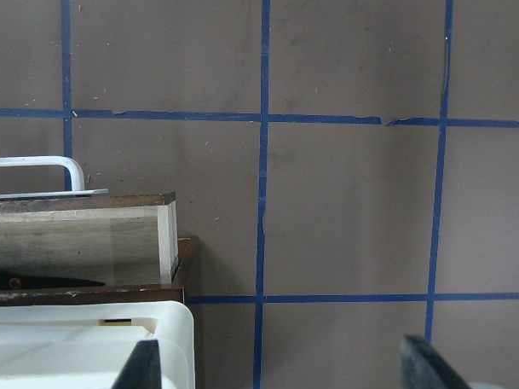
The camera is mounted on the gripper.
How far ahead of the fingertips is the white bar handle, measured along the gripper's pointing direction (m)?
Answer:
Roughly 0.336 m.
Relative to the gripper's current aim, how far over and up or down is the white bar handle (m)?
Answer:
Left 0.286 m and up 0.077 m.
